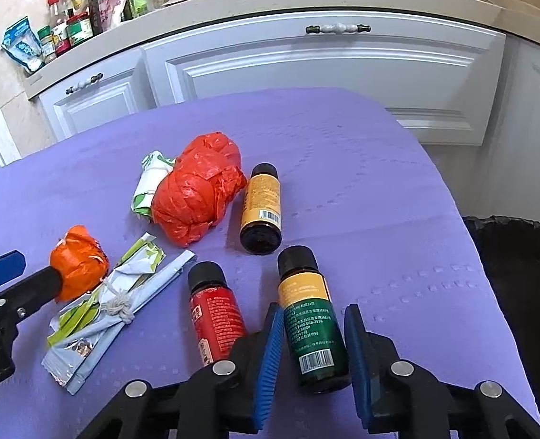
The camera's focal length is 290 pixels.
In three-dimensional space, how far apart are the spot at (297, 180) and the spot at (476, 59) in millimeters? Tell me briefly.
Answer:
Just about 570 mm.
Straight-line distance, the spot at (488, 358) to the spot at (128, 97) in millimeters? Tell me briefly.
Answer:
~755 mm
Estimate the real-world distance between the spot at (202, 72) and the spot at (333, 53). (Unit: millimeters) Tell me briefly.
Answer:
Close to 257 mm.
